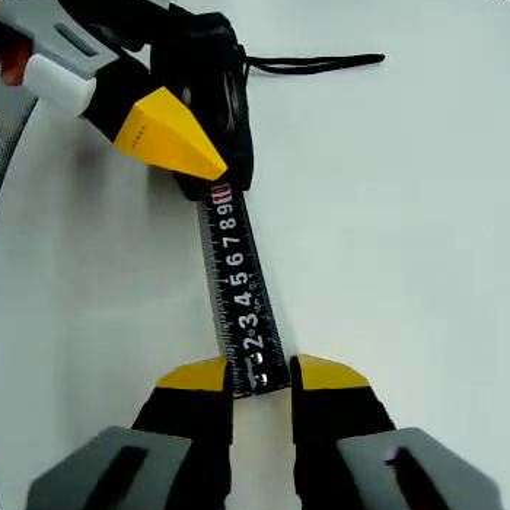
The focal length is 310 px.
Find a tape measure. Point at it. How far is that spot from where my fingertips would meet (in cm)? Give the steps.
Where the fingertips would meet: pixel (274, 354), depth: about 12.5 cm
Tape measure: pixel (242, 311), depth: about 12.3 cm
Ahead = object depth - fingertip depth = 12.3 - 12.5 = -0.2 cm
Right of the fingertips: about -1.3 cm
Down from the fingertips: about -2.1 cm
Total distance = sqrt(ahead^2 + right^2 + down^2) = sqrt((-0.2)^2 + (-1.3)^2 + (-2.1)^2) = 2.5 cm
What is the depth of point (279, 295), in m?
0.142
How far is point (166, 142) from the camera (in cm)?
11.7
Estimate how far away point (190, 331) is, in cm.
13.3
